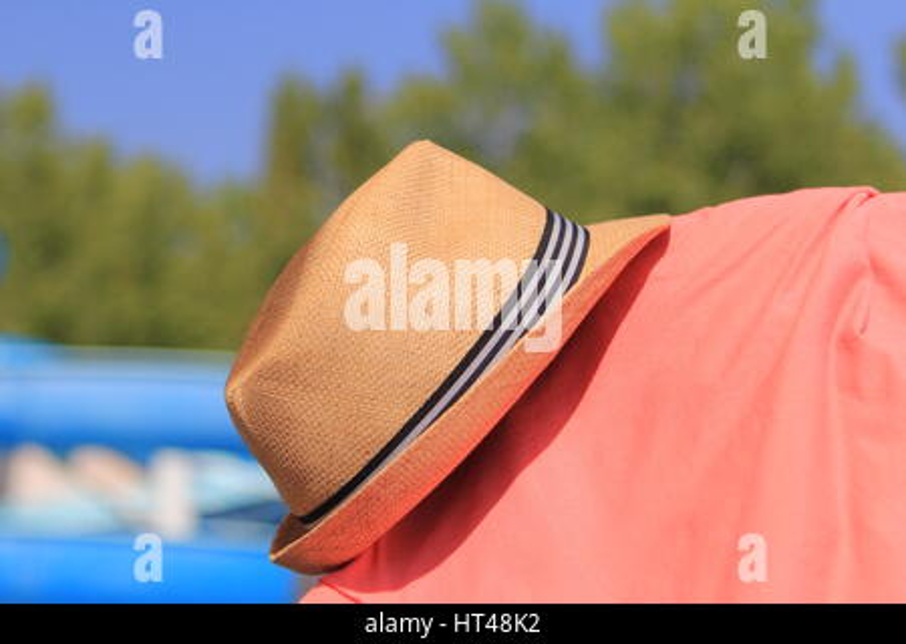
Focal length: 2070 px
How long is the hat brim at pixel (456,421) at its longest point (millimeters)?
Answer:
259 mm.
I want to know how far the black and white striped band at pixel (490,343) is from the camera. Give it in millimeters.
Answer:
1041 mm.
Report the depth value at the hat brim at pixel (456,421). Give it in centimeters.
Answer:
104.0 cm.
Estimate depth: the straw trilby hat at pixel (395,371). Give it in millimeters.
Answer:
1052 mm.
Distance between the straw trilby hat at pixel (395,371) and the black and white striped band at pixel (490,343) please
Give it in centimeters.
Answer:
5.1 cm.
